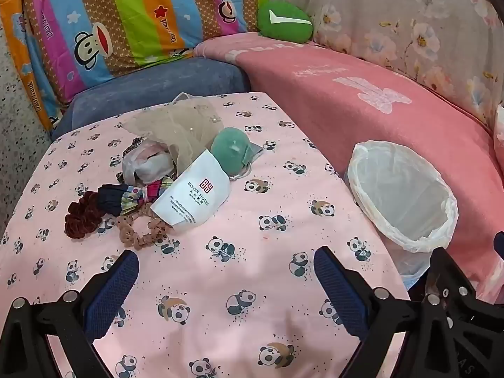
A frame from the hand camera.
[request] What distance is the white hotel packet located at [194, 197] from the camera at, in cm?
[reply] Somewhere near 26.9cm.
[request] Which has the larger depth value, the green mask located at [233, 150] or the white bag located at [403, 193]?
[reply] The white bag is further.
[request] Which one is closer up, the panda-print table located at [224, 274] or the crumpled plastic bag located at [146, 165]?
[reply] The panda-print table is closest.
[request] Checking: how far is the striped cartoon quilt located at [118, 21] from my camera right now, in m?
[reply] The striped cartoon quilt located at [118, 21] sits about 0.673m away.
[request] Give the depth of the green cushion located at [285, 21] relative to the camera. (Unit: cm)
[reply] It's about 99.0cm away.
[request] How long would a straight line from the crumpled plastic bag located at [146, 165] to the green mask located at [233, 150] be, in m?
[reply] That's roughly 0.127m.
